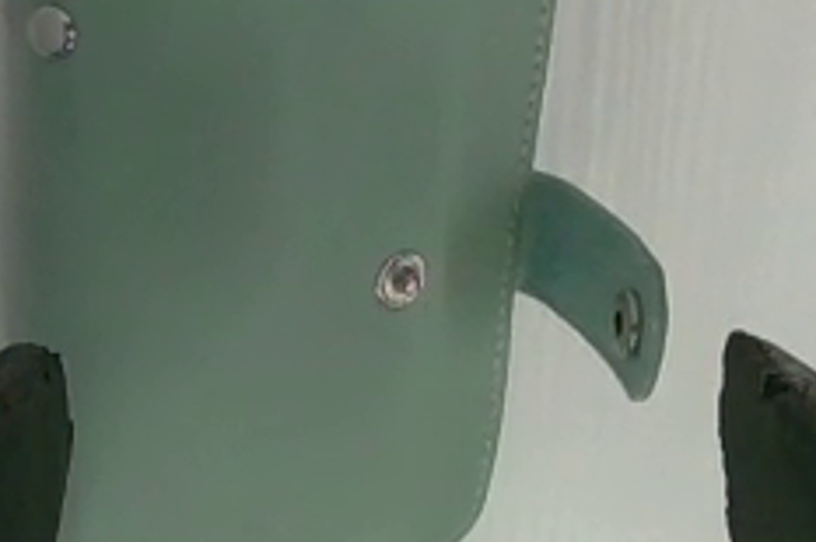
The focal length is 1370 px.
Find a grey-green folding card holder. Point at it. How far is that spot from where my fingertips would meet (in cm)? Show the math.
Where the fingertips would meet: pixel (387, 378), depth ≈ 14.9 cm
Grey-green folding card holder: pixel (285, 208), depth ≈ 18.9 cm
Ahead = object depth − fingertip depth = 18.9 − 14.9 = 4.0 cm
Right of the fingertips ≈ -1.4 cm
Down from the fingertips ≈ -1.8 cm
Total distance = √(ahead² + right² + down²) = √(4.0² + (-1.4)² + (-1.8)²) = 4.6 cm
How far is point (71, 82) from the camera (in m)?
0.170
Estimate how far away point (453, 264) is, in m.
0.208
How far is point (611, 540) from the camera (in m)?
0.263
